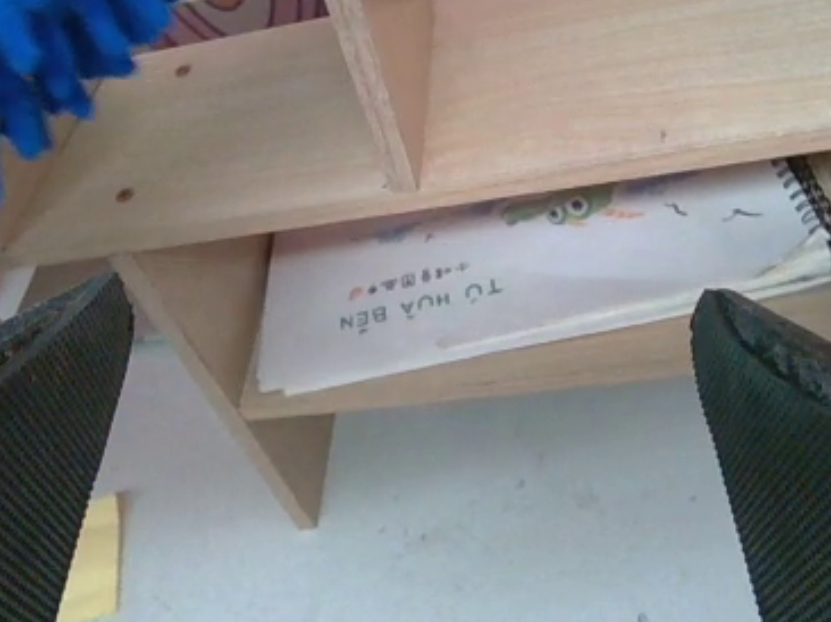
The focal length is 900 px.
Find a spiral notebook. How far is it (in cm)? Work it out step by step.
Pixel: (409, 291)
Edges: (264, 319), (829, 206)
Span in the image = sqrt((829 - 264)**2 + (319 - 206)**2) = 576 px
Physical span ~ 28.7 cm
Distance = focal length * physical span / span in the image = 900 * 28.7 / 576 = 44.8 cm
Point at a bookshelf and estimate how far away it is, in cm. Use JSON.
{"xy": [813, 39], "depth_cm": 34.8}
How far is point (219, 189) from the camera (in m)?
0.379
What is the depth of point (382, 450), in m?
0.558
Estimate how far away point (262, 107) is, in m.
0.417
